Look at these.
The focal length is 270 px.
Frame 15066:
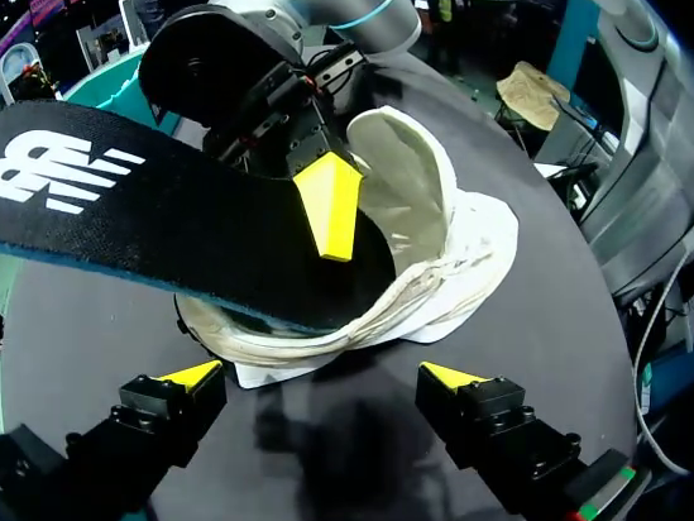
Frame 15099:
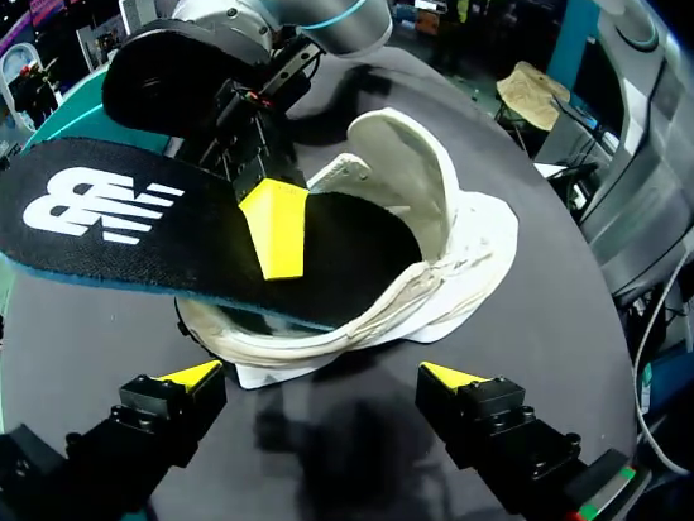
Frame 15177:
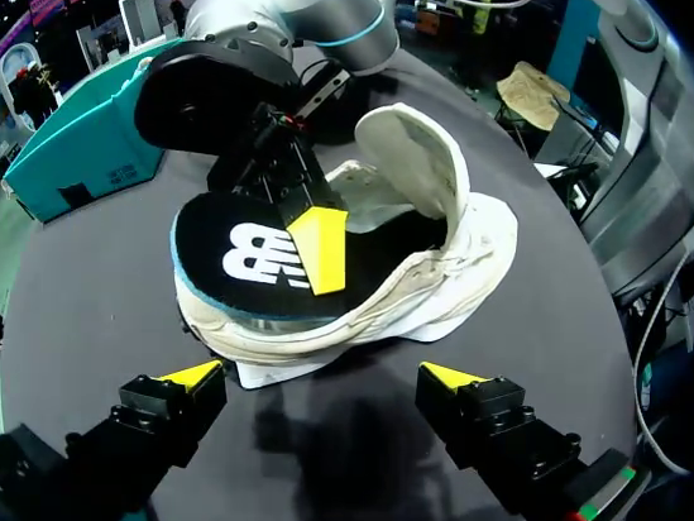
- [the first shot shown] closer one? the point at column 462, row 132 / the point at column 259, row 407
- Comparing the point at column 462, row 132 with the point at column 259, row 407, the nearer to the camera is the point at column 259, row 407.
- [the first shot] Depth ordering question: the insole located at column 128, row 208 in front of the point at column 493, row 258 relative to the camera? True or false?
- True
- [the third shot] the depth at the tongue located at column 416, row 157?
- The camera sees the tongue located at column 416, row 157 at a depth of 120 mm.
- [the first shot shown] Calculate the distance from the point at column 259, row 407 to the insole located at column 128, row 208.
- A straight line from the point at column 259, row 407 to the insole located at column 128, row 208 would be 177 mm long.
